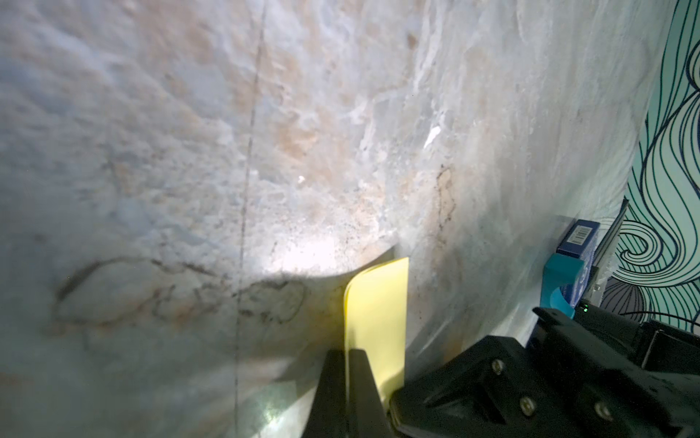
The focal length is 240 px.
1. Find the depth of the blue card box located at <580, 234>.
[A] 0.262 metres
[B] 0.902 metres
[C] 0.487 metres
A
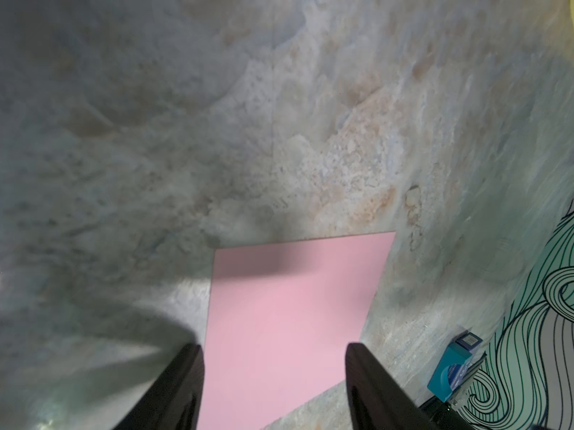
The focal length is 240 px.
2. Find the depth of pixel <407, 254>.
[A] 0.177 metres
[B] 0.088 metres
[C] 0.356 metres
A
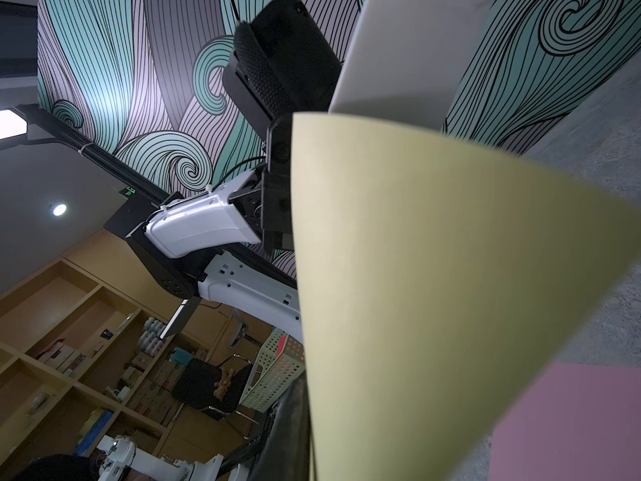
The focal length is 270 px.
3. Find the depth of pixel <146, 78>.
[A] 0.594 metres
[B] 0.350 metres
A
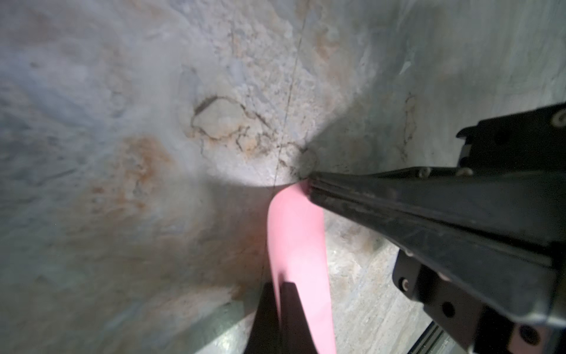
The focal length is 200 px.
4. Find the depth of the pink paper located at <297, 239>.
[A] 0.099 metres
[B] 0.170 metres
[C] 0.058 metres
A
